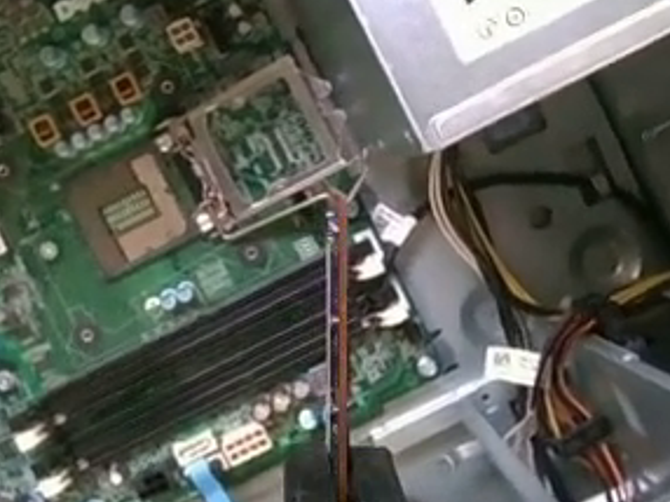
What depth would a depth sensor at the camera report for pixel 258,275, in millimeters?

379

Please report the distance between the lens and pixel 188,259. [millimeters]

376

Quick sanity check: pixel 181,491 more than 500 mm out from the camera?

No.

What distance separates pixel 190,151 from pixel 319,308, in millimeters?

82

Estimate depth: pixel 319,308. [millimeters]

378

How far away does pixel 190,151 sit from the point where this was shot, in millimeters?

367

